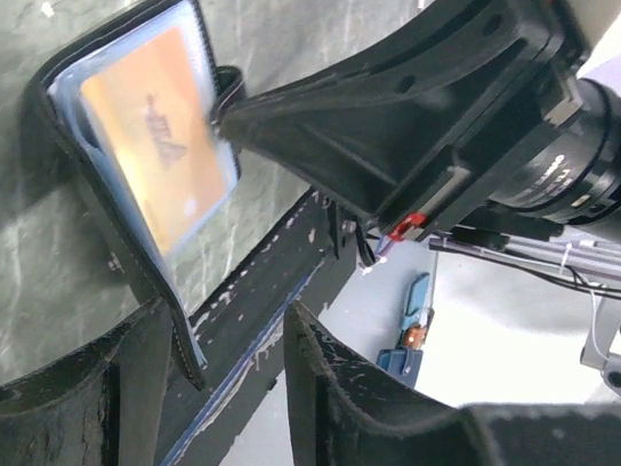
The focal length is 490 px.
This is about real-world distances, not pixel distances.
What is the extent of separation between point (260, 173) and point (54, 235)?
0.148m

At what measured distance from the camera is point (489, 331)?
1.094 metres

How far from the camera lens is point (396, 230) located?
22.5 cm

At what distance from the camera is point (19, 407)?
6.4 cm

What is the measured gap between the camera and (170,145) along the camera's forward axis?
0.209 metres

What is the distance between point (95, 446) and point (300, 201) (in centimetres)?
30.4

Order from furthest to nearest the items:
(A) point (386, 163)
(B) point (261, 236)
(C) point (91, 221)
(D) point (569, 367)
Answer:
(D) point (569, 367)
(B) point (261, 236)
(A) point (386, 163)
(C) point (91, 221)

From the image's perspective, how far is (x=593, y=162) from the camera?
20.4 cm

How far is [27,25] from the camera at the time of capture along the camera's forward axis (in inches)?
5.94

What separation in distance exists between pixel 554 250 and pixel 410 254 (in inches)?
8.19

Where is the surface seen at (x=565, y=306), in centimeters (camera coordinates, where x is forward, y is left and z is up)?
(104.6, -50.3, -14.8)

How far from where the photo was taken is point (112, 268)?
205 millimetres

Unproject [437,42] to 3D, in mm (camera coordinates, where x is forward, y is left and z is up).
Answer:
(193, -46, 71)

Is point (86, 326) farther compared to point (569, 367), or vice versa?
point (569, 367)

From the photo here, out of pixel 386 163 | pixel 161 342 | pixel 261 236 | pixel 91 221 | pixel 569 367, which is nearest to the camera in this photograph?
pixel 161 342

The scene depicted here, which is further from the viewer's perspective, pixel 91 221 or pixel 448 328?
pixel 448 328

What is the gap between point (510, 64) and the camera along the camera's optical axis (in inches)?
6.68

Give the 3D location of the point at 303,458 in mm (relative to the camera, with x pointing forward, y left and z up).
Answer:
(89, 1, -41)

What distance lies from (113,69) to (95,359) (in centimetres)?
12.7

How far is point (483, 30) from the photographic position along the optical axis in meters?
0.173

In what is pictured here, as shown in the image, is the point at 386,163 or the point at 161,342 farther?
the point at 386,163
